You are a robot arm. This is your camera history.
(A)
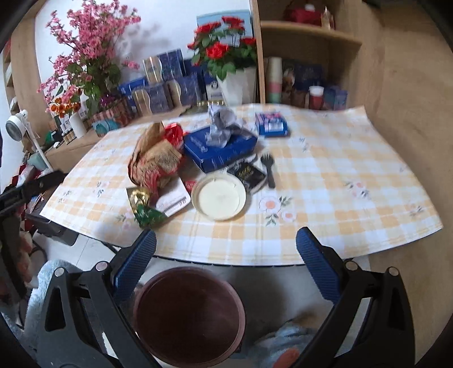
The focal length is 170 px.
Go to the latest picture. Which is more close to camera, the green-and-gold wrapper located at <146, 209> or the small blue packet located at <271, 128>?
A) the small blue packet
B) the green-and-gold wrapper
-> B)
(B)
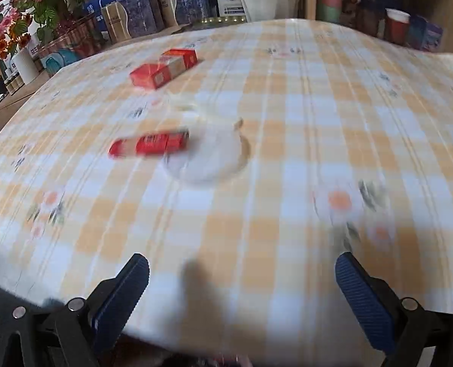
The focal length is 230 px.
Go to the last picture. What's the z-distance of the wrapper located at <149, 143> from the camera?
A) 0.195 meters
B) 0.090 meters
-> A)
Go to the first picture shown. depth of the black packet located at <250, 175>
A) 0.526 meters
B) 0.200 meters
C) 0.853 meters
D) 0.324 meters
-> D)
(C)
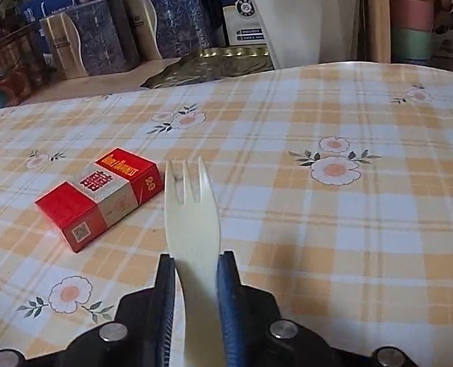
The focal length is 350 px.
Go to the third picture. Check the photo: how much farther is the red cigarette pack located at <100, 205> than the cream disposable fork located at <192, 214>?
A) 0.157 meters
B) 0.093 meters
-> B)
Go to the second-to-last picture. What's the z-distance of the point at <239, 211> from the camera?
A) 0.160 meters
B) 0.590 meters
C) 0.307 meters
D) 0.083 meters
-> A)
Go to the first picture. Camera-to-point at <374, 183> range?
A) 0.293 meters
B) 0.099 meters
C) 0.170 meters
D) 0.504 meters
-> A)
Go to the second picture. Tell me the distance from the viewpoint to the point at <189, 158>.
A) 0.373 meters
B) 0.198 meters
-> B)
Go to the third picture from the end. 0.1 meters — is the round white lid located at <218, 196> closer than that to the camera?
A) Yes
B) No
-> B)
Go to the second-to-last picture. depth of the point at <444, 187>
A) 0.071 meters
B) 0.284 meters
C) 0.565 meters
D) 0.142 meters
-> D)
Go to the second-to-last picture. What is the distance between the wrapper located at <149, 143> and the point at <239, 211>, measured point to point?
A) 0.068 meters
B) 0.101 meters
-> B)
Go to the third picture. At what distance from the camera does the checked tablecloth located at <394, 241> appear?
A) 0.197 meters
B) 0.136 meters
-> A)
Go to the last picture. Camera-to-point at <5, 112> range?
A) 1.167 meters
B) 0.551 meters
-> B)
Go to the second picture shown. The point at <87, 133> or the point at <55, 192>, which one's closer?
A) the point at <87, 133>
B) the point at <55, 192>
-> B)
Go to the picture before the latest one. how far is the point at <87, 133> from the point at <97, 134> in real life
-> 0.022 meters.
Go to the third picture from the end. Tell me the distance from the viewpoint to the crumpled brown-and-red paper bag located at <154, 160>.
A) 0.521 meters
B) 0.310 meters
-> B)
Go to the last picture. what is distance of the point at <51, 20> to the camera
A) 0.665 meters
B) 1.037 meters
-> A)
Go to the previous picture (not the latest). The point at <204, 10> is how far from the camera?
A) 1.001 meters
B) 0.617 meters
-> B)
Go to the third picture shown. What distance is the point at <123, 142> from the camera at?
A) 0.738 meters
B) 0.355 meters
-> B)
